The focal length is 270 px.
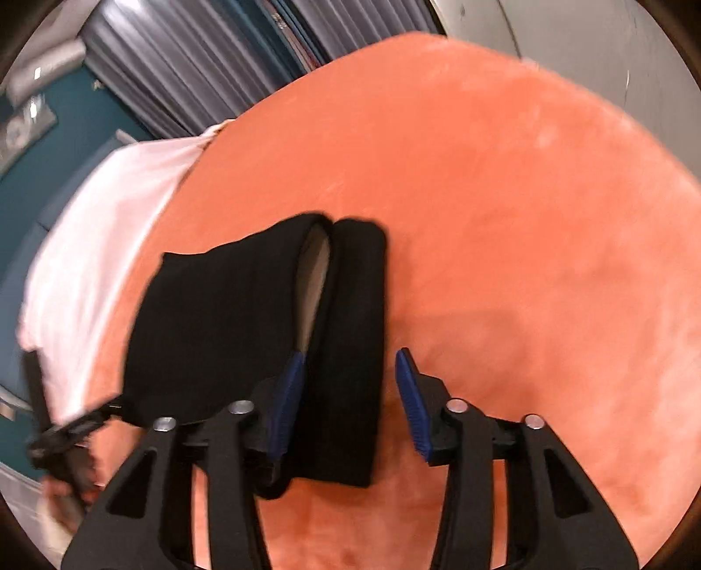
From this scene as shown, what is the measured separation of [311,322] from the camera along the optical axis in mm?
161

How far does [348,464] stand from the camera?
118 mm

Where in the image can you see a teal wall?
[53, 145]

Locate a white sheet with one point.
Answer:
(101, 246)

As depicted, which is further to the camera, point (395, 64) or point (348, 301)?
point (395, 64)

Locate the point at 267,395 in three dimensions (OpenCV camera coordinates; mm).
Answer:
(-31, 40, 91)

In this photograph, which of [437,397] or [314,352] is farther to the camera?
[314,352]

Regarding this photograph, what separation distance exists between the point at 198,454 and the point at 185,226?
519mm

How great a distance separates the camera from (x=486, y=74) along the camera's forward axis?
255 millimetres

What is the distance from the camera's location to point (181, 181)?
0.916 metres

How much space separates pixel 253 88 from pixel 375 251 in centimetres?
211.8

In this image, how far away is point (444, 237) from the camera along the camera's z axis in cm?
16.9

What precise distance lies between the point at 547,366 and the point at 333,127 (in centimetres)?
39.1

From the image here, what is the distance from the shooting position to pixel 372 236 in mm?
191

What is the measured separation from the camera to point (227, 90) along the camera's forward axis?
59.81 inches

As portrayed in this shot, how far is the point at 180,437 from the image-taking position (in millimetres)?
64

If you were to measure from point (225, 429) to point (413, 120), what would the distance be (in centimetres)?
31.9

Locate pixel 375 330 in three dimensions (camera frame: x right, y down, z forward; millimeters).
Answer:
(14, 25, 152)

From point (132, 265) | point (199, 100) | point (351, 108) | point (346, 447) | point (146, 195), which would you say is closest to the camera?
point (346, 447)

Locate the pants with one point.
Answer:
[219, 329]
